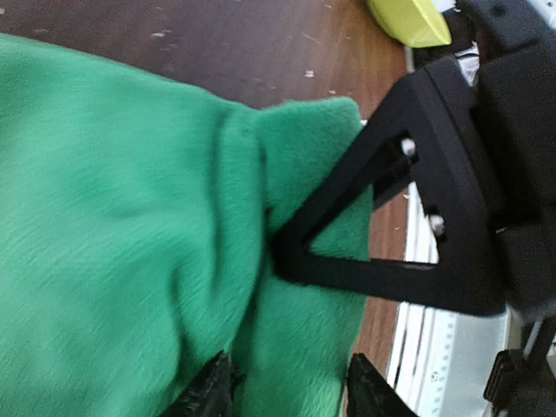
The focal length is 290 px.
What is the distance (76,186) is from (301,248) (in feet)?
0.248

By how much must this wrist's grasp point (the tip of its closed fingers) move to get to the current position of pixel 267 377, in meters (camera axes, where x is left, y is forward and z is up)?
(0.007, -0.005, -0.001)

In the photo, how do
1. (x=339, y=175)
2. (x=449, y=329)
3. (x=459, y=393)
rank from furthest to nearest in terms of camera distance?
(x=459, y=393) > (x=449, y=329) > (x=339, y=175)

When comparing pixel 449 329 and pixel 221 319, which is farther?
pixel 449 329

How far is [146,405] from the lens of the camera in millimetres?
76

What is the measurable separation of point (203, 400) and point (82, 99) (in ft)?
0.321

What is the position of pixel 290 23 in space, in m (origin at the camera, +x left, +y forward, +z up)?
(-0.003, 0.159, 0.123)

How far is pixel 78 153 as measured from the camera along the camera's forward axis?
73 millimetres

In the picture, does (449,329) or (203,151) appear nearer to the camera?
(203,151)

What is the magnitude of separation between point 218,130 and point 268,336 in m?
0.075

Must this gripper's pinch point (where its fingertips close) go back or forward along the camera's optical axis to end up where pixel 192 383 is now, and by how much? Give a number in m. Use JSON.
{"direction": "back", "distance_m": 0.021}

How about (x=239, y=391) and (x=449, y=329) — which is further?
(x=449, y=329)

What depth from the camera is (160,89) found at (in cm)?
9.2

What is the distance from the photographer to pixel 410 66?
0.274 meters

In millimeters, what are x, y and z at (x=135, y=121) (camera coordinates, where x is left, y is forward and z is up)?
(50, 86, 32)

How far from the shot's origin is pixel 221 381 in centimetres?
8.4

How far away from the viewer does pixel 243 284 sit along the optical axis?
0.096 metres

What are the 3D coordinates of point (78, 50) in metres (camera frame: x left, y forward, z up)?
(0.080, 0.081, 0.065)

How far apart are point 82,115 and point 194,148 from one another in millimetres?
40

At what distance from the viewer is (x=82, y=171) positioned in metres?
0.074

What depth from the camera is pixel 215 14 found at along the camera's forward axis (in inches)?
4.89

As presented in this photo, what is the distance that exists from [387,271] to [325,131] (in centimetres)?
5.0

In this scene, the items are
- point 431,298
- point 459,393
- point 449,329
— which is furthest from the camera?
point 459,393

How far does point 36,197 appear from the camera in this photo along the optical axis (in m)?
0.064

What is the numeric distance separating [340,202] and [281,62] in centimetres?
10.3

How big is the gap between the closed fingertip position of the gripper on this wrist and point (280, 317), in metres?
0.019

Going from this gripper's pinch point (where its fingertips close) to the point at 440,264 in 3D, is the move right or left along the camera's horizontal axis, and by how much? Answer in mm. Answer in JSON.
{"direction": "right", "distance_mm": 36}
